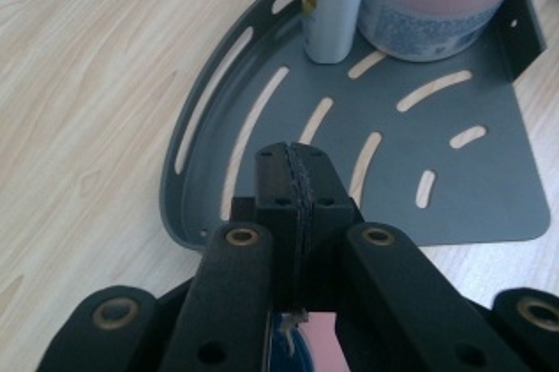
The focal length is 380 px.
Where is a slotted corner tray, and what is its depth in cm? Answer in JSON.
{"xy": [268, 97], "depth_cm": 27.0}
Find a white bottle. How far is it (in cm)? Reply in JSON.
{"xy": [339, 7], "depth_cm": 21.8}
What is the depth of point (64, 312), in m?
0.241
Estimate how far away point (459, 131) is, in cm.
24.4
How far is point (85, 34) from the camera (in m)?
0.312
